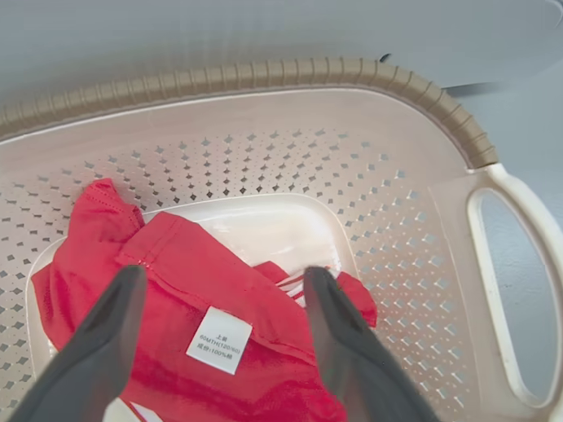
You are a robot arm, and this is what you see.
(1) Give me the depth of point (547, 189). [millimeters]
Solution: about 422 mm
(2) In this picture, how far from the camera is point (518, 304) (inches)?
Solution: about 15 in
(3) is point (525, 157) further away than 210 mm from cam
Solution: yep
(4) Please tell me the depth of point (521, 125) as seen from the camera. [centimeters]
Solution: about 42 cm
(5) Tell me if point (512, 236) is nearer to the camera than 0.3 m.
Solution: nope
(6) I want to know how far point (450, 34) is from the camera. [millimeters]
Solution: about 254 mm
